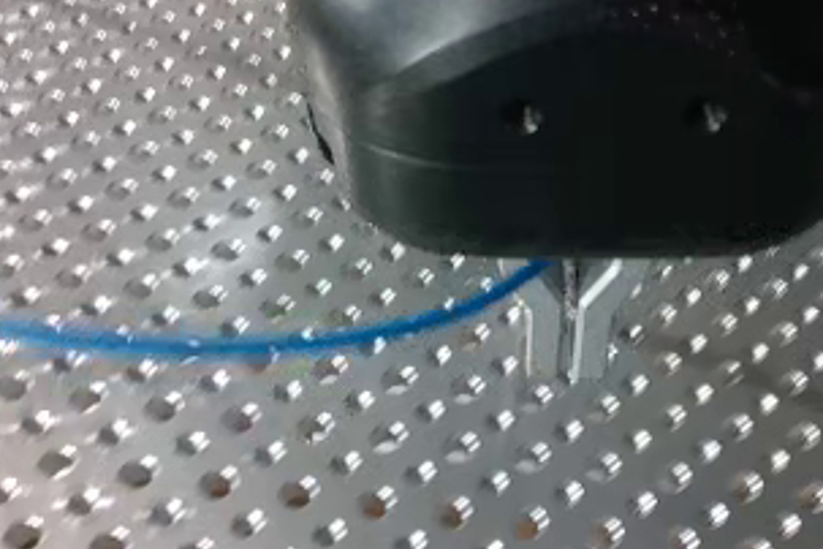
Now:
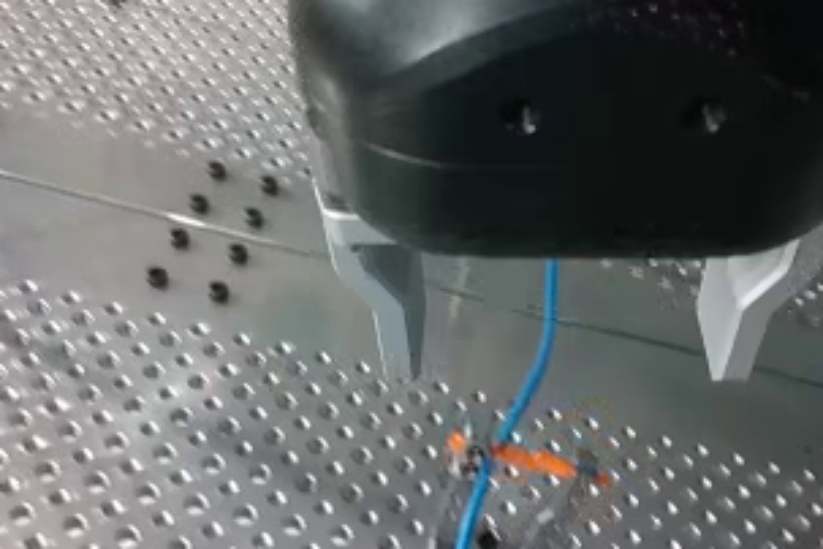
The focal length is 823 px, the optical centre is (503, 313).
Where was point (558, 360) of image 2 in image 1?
hidden
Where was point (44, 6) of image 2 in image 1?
out of view
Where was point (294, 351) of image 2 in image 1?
hidden
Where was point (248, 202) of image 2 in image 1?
out of view
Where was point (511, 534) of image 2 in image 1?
hidden
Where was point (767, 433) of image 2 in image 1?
out of view
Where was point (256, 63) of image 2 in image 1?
out of view
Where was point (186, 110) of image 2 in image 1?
out of view
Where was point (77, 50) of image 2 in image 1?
out of view
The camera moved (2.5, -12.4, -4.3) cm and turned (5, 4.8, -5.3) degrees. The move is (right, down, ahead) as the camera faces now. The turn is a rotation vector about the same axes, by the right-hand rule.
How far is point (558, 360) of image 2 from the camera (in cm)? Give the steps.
Match in image 1: hidden, so can't triangulate
Estimated depth: about 45.2 cm
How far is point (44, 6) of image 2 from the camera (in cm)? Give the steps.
Match in image 1: out of view, so can't triangulate
Estimated depth: about 54.5 cm
